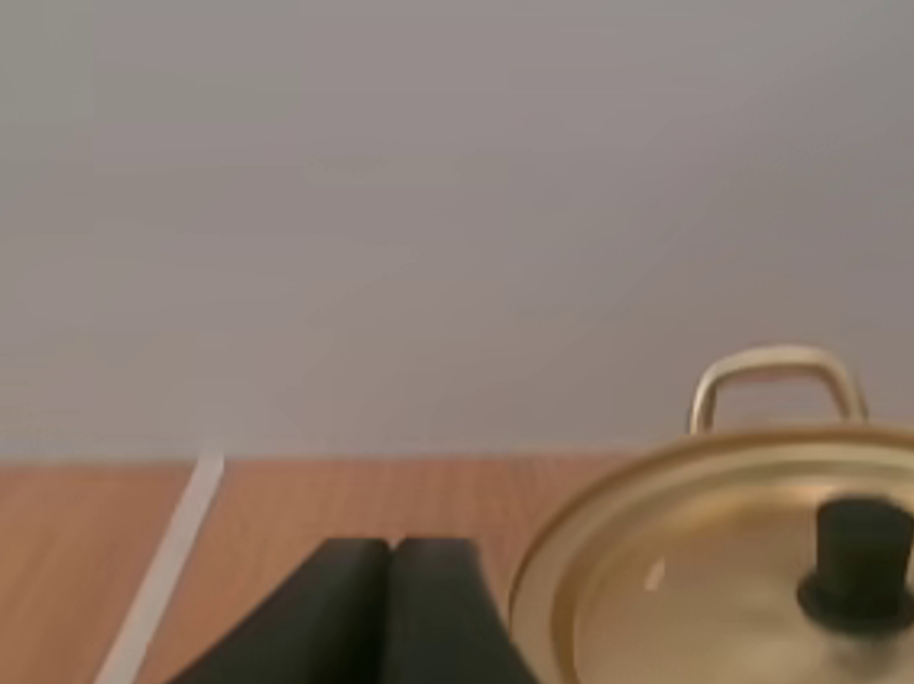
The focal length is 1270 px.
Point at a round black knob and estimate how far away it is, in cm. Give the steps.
Position in the image: (857, 594)
Edges: (858, 497), (858, 633)
Span in pixels = 633 - 497 = 136 px
Real span ≈ 3.0 cm
Depth = focal length · real span / span in pixels = 1270 · 3.0 / 136 = 28.0 cm
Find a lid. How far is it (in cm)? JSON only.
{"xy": [892, 659], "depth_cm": 27.4}
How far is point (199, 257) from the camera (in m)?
0.48
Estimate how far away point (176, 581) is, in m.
0.44
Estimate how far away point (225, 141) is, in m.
0.46
